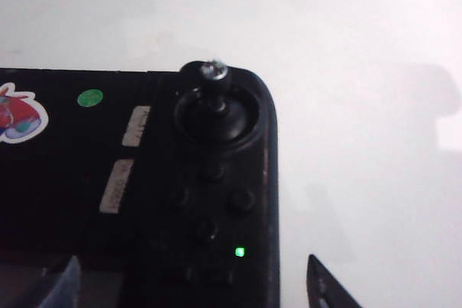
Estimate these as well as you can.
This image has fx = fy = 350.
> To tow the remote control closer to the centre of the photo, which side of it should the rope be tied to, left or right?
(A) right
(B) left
(A) right
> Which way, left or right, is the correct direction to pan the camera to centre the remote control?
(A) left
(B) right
(A) left
